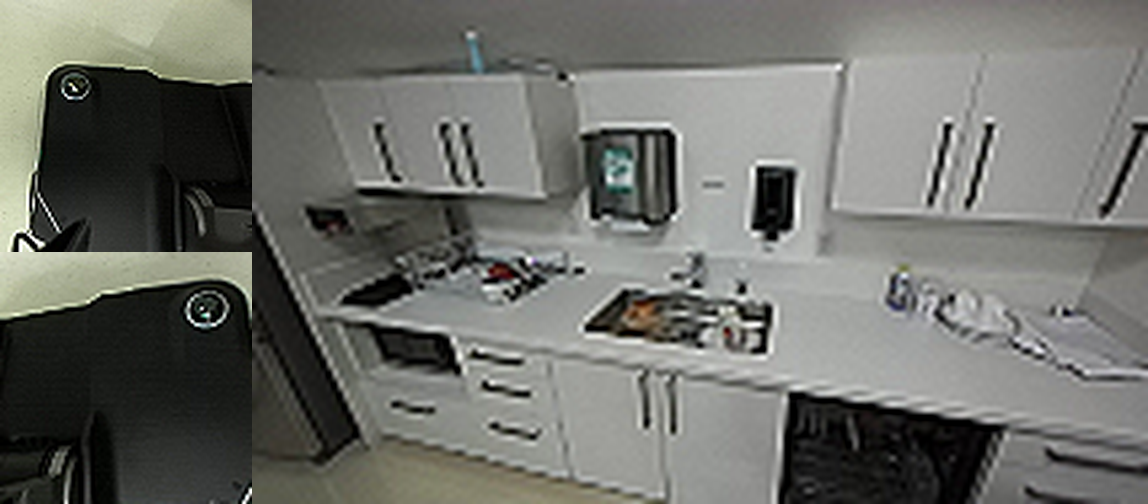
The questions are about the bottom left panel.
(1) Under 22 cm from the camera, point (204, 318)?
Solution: No.
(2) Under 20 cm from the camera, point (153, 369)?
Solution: No.
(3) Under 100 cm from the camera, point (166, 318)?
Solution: Yes.
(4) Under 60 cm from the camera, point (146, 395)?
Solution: Yes.
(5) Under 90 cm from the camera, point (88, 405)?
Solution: Yes.
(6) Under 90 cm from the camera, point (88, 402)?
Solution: Yes.
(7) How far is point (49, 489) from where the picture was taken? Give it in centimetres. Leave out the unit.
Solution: 31.2
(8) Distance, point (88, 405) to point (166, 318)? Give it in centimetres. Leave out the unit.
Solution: 17.2
